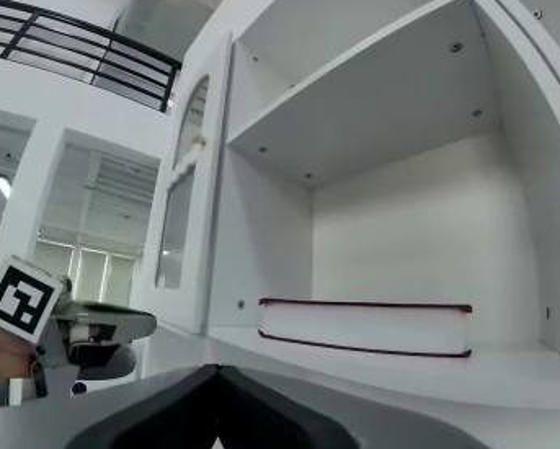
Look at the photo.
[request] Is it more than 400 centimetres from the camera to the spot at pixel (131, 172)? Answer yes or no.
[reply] No.
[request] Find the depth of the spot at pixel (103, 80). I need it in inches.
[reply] Close to 63.1 inches.
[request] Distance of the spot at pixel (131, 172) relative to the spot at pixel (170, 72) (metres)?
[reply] They're about 1.039 metres apart.
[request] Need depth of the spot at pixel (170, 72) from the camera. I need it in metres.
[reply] Looks like 2.031 metres.
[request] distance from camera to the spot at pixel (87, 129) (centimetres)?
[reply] Its depth is about 131.4 centimetres.
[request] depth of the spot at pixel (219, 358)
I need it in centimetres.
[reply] Estimated at 31.5 centimetres.
